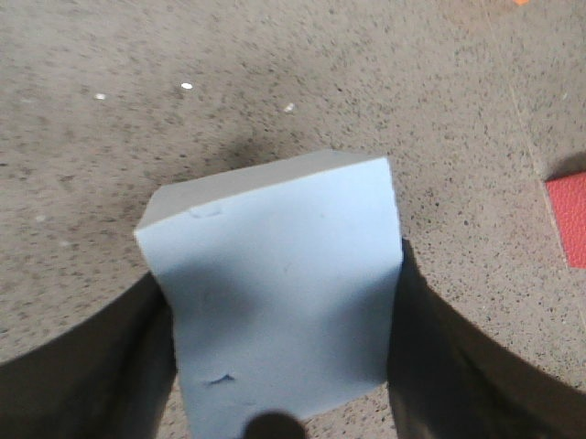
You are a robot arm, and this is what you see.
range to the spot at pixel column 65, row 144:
9.5 in.
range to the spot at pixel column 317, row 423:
10.1 in.
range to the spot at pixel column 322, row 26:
11.1 in.
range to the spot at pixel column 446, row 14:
11.9 in.
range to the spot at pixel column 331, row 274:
4.3 in.
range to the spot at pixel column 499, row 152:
11.8 in.
